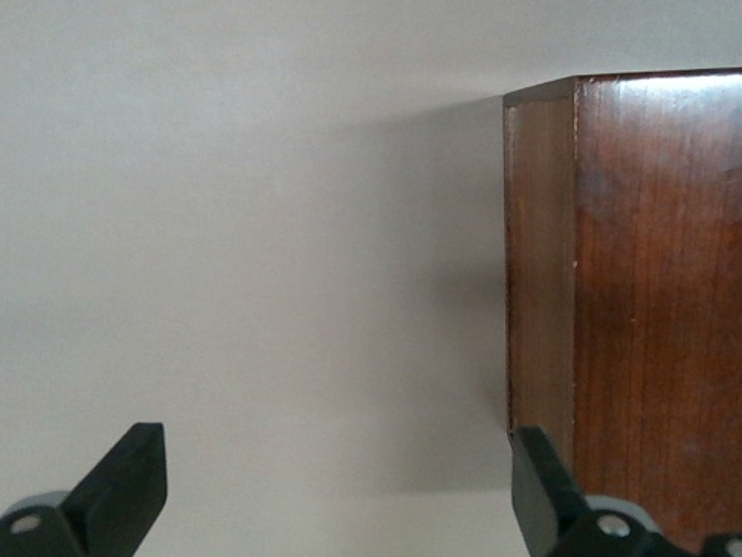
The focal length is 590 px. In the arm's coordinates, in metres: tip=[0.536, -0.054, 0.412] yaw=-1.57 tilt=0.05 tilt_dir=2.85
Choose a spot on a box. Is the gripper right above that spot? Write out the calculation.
Box: at (707, 305)
Spot straight below the gripper: (372, 237)
Error right in the image ≈ 0.215 m
Error up in the image ≈ -0.015 m
Image right, in the arm's axes = (cos(yaw), sin(yaw)) = (cos(-1.57), sin(-1.57)) = (0.001, -1.000)
Image up, in the arm's axes = (-sin(yaw), cos(yaw)) = (1.000, 0.001)
Move = error right * image right + error up * image up = 0.215 * (0.001, -1.000) + (-0.015) * (1.000, 0.001) = (-0.015, -0.215) m
Target = tip + move = (0.536, -0.054) + (-0.015, -0.215) = (0.521, -0.269) m
Length of the move = sqrt((-0.015)^2 + (-0.215)^2) = 0.216 m
Lined up (within 0.02 m)? 0.216 >= 0.02, so no
